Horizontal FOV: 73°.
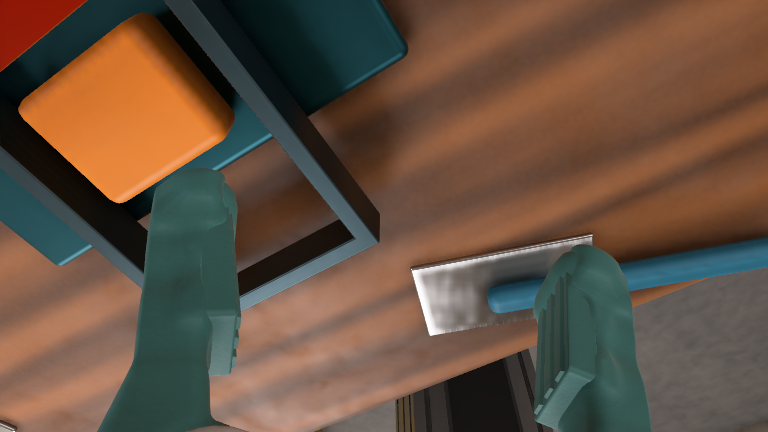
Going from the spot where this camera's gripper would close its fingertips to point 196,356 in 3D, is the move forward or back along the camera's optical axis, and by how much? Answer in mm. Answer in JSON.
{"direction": "back", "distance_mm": 46}

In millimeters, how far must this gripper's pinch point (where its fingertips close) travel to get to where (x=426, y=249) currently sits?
134

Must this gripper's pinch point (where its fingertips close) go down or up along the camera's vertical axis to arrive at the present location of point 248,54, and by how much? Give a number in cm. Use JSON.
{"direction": "up", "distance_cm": 6.4}

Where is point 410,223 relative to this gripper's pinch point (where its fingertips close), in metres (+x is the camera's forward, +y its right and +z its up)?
(0.124, 0.010, 0.003)

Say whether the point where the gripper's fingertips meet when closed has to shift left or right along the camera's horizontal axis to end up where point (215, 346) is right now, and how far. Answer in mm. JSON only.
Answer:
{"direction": "left", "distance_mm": 31}

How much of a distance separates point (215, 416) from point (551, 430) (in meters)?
0.606

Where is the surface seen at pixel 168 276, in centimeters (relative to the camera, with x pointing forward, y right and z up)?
(8.9, -3.7, -1.0)

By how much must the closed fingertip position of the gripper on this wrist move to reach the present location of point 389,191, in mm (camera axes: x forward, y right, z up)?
(114, 0, 18)

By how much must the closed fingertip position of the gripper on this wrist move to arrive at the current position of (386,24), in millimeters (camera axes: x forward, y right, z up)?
(65, -2, 76)

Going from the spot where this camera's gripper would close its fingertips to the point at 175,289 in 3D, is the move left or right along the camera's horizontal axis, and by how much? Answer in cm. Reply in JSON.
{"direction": "left", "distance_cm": 3.7}

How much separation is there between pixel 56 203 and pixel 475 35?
177mm

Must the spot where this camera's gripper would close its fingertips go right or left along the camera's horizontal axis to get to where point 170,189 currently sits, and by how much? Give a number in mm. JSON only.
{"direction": "left", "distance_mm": 45}

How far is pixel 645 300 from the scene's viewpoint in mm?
276

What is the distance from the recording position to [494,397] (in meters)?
0.803

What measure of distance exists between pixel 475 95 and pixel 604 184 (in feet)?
0.247

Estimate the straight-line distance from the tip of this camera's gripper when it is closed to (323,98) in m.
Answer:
0.100

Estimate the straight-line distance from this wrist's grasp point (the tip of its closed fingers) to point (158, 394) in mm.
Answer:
65

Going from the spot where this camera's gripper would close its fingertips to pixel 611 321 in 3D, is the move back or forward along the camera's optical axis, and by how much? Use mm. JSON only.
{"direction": "back", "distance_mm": 18}

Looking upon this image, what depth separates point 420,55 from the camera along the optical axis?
0.202 m

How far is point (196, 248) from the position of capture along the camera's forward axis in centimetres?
9.3
